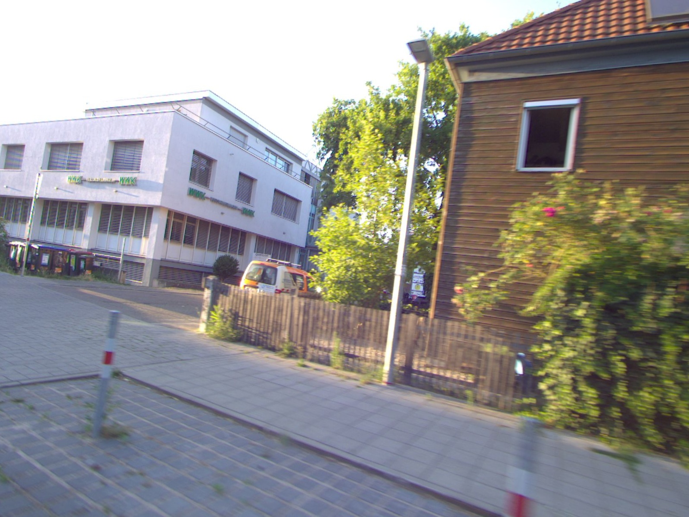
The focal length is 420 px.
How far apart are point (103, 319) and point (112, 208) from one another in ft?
59.3

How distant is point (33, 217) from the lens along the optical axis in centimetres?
2651

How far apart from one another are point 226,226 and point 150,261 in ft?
20.3

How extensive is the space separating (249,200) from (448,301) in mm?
21805

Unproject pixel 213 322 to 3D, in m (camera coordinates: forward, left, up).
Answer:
(8.01, 2.53, -1.18)

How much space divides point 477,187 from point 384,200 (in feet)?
7.83

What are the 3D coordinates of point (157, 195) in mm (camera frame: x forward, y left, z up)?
(21297, 9590, 3078)

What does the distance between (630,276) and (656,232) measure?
1.87ft

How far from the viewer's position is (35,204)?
1045 inches

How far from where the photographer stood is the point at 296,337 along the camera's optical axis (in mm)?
7186

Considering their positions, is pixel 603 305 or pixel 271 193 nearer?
pixel 603 305

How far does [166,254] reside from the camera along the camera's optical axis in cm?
2289

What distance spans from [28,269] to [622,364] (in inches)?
660

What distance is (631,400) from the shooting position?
16.0 ft

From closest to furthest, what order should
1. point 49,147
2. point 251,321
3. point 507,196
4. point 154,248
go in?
point 251,321, point 507,196, point 154,248, point 49,147

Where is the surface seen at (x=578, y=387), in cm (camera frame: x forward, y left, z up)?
(517, -275, -147)

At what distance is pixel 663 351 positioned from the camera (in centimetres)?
488

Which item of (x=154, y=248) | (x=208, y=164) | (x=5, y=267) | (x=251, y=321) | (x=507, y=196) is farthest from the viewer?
(x=208, y=164)

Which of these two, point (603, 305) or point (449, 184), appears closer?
point (603, 305)

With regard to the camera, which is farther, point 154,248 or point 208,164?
point 208,164

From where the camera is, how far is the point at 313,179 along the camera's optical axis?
124ft

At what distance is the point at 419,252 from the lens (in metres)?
11.0

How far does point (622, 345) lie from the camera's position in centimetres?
507
